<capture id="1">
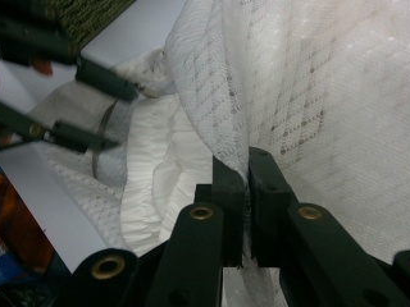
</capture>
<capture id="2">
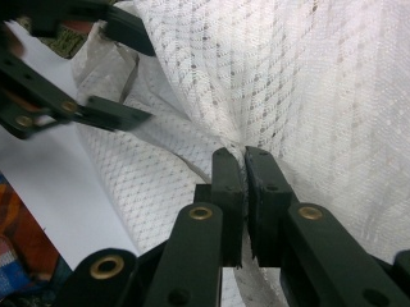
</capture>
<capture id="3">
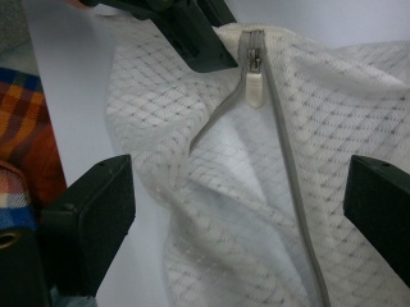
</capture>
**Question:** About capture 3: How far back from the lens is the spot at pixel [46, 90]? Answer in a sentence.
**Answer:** The spot at pixel [46, 90] has a depth from the camera of 0.19 metres.

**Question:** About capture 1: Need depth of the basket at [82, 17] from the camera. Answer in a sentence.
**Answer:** Measured from the camera, the basket at [82, 17] is 0.27 metres away.

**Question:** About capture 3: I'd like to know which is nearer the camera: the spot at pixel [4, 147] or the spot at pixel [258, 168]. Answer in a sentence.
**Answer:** The spot at pixel [4, 147] and the spot at pixel [258, 168] differ in depth, and the closer of them is the spot at pixel [258, 168].

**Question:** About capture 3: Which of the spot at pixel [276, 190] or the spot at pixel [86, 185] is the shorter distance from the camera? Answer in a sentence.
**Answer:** The nearer to the camera, of the spot at pixel [276, 190] and the spot at pixel [86, 185], is the spot at pixel [86, 185].

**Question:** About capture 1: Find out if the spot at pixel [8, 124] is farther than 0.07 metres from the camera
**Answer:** yes

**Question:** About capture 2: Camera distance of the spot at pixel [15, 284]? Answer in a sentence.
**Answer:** The range from the camera to the spot at pixel [15, 284] is 0.29 metres.

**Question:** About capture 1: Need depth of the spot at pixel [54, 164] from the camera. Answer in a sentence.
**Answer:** The range from the camera to the spot at pixel [54, 164] is 0.26 metres.

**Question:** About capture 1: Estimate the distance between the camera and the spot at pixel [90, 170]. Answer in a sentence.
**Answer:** Along the camera's viewing axis, the spot at pixel [90, 170] is 0.25 metres out.

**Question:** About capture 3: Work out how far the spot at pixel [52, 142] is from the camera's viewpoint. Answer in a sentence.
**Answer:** The distance from the camera to the spot at pixel [52, 142] is 0.24 metres.

